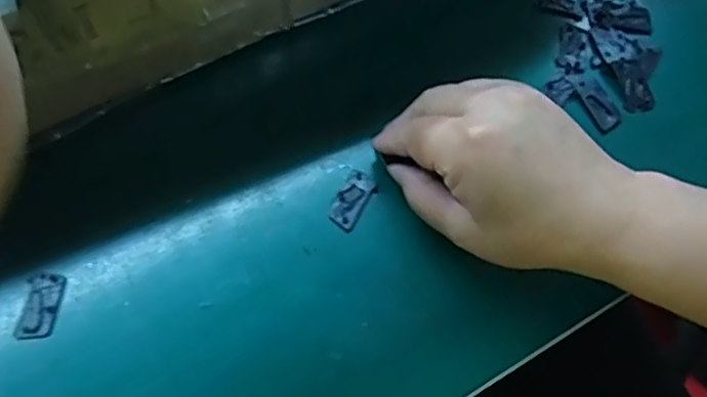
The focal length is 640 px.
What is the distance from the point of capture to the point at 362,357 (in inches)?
13.12

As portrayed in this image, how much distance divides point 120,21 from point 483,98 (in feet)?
0.600

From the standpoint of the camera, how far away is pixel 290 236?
0.355 meters

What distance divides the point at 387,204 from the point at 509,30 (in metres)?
0.239

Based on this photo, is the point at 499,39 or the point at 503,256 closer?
the point at 503,256

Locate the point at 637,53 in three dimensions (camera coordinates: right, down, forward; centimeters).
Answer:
(17.9, -9.1, 40.4)

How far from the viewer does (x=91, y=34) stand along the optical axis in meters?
0.315

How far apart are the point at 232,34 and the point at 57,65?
0.100 metres

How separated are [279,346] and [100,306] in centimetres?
9.6

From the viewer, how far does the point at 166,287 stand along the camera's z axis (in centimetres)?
34.1

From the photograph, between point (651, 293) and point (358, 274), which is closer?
point (651, 293)

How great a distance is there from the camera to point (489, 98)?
299 millimetres

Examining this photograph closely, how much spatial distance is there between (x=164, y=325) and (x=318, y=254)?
0.291 feet

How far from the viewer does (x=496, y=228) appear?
0.988ft

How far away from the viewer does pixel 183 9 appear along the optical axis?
1.081ft

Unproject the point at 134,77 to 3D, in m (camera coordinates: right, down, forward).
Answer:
(-0.125, -0.069, 0.366)

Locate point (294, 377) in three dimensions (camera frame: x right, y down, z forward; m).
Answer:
(-0.030, 0.091, 0.326)

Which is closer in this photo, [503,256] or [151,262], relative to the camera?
[503,256]

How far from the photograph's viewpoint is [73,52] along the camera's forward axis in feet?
1.051

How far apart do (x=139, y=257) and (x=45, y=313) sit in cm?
5.4

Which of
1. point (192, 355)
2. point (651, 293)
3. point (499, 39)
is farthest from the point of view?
point (499, 39)

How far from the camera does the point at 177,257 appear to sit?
34.7cm

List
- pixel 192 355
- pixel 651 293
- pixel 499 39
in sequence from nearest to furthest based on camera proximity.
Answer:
pixel 651 293 < pixel 192 355 < pixel 499 39
